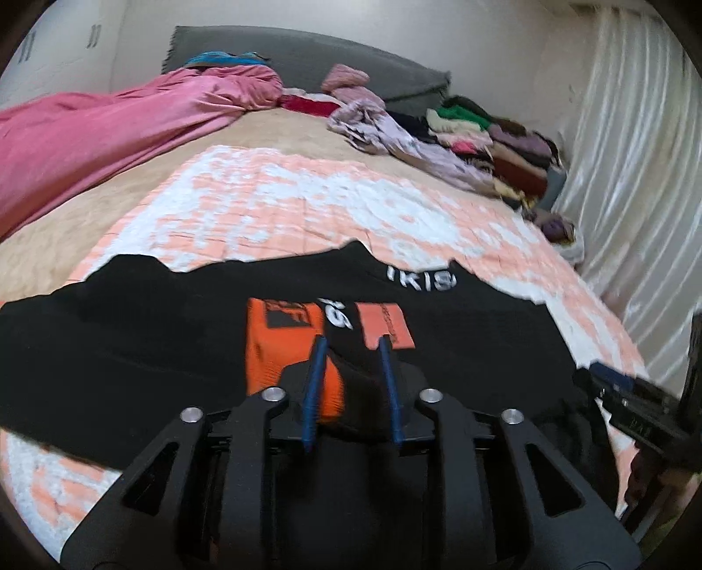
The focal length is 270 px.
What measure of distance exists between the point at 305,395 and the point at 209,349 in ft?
0.325

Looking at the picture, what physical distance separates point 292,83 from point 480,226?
5.384ft

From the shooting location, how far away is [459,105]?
56.19 inches

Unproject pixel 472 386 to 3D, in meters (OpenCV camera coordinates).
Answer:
(0.096, 0.084, 0.186)

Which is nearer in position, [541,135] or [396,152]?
[396,152]

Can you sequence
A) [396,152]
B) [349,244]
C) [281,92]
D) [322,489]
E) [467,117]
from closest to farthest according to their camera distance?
[322,489] → [349,244] → [396,152] → [281,92] → [467,117]

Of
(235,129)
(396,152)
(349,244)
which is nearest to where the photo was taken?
(349,244)

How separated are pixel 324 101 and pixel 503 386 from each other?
5.281ft

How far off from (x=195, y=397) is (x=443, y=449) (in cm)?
12.6

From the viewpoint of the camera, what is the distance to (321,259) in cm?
23.6

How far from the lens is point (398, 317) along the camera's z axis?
0.724ft

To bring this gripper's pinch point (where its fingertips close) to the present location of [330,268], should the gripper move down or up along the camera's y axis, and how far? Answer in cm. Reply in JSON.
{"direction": "up", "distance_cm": 4.4}

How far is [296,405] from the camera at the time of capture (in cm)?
7.2

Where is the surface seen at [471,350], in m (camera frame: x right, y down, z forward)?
(0.107, 0.063, 0.216)

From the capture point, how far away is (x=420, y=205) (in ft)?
1.610

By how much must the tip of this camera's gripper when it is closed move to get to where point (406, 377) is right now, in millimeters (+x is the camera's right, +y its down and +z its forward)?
(19, -2, -45)

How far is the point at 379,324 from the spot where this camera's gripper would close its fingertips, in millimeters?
81

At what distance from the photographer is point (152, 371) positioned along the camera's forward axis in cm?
11.7

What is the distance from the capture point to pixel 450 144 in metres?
1.469

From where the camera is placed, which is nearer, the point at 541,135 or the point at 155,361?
the point at 155,361

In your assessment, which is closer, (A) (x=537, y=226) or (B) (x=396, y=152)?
(B) (x=396, y=152)

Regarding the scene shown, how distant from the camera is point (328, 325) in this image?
0.184 m

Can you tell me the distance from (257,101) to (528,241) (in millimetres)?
1285

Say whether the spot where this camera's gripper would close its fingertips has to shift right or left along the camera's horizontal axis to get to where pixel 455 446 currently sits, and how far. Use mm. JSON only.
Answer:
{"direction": "right", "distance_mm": 25}

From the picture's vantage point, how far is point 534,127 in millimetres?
1634

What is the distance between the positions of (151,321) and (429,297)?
0.235m

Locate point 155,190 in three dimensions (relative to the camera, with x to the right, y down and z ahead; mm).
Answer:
(-280, -129, 299)
